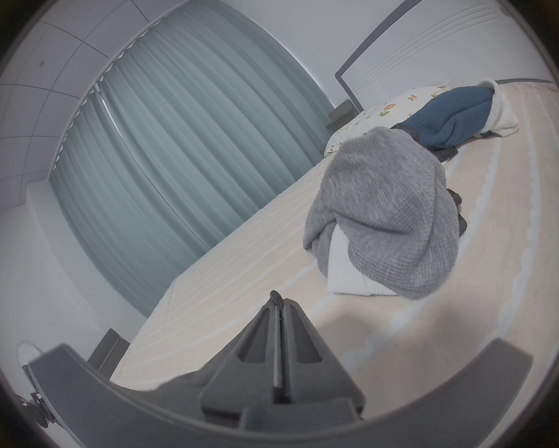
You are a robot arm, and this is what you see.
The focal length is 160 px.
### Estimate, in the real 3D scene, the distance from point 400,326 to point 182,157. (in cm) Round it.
The distance of point 400,326 from point 182,157 is about 151 centimeters.

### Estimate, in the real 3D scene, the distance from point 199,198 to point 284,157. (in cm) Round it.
The distance of point 199,198 from point 284,157 is about 80 centimeters.

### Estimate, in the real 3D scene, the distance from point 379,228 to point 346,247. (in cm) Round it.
The distance of point 379,228 from point 346,247 is about 4 centimeters.

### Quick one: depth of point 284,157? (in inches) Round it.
The z-distance from the camera to point 284,157 is 49 inches.

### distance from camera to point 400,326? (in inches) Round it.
Seen from the camera, point 400,326 lies at a depth of 4 inches.

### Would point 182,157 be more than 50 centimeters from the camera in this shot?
yes

